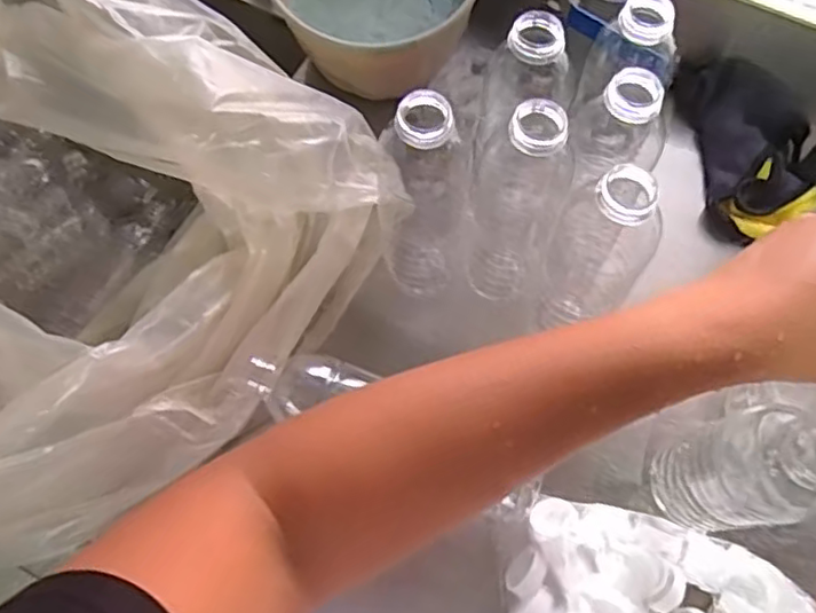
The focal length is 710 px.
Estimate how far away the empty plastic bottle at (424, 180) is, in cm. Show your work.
Edges: (423, 88), (431, 294)
Physical span ≈ 14.0 cm
Span in pixels = √((431 - 423)² + (294 - 88)²) = 206 px
Distance = focal length · physical span / span in pixels = 710 · 14.0 / 206 = 48.3 cm
